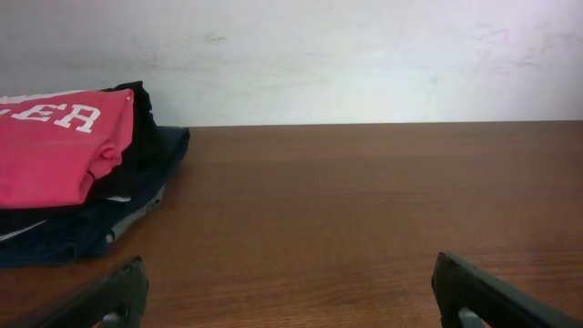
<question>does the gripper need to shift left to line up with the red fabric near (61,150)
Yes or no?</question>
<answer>Yes</answer>
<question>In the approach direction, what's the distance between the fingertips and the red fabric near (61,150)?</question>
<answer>~0.214 m</answer>
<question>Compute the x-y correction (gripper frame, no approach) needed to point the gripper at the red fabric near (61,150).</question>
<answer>Left: 0.244 m and down: 0.051 m</answer>
